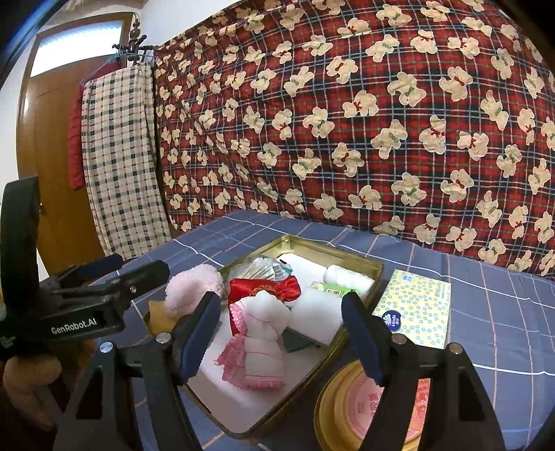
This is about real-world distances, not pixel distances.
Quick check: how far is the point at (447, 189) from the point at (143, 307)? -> About 60.7 centimetres
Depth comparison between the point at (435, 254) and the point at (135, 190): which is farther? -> The point at (135, 190)
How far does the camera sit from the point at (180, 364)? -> About 6.2 centimetres
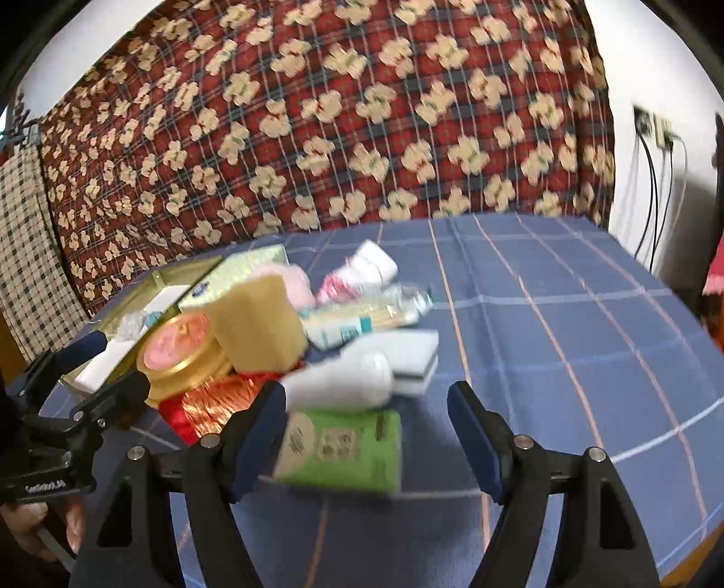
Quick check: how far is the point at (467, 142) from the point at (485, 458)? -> About 50.9 centimetres
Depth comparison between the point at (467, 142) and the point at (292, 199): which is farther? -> The point at (292, 199)
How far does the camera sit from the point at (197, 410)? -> About 15.1 centimetres
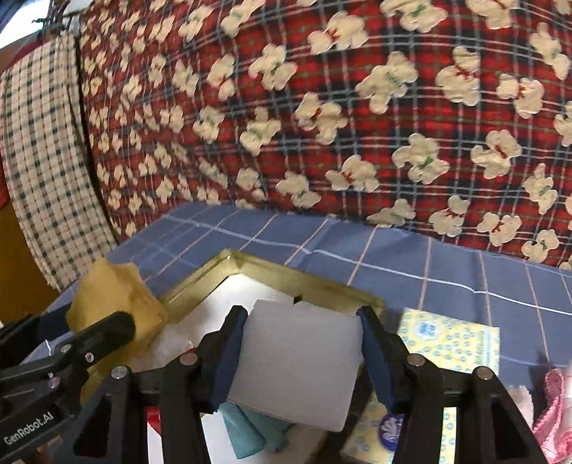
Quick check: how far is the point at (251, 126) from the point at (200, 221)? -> About 21.6 centimetres
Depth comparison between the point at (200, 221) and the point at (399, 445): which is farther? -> The point at (200, 221)
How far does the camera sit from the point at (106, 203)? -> About 74.1 centimetres
